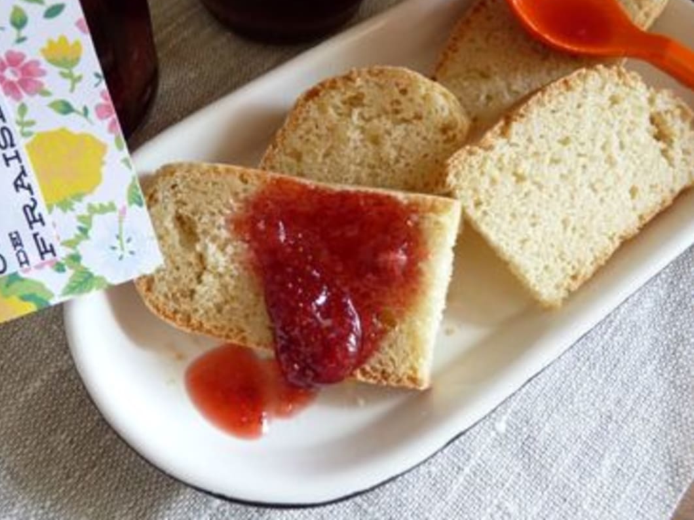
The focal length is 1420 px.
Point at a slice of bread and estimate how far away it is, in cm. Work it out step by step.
Position in the image: (236, 289)
Edge pixels: (156, 232), (440, 309)
Size in the image = sqrt((440 - 156)^2 + (309 - 232)^2) = 294 px
True size: about 7.8 cm
Distance = focal length * true size / size in the image = 1420 * 7.8 / 294 = 37.7 cm
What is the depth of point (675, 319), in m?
0.40
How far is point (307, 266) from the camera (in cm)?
36.6
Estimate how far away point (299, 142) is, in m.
0.40
